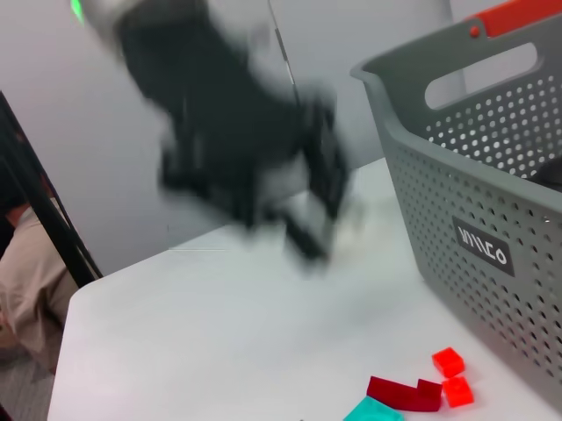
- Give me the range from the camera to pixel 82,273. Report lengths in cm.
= 108
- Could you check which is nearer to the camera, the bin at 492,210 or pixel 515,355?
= bin at 492,210
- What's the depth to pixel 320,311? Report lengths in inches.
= 19
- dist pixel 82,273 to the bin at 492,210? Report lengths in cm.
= 95
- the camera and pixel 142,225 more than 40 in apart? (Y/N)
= N.
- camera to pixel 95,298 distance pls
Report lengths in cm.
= 65
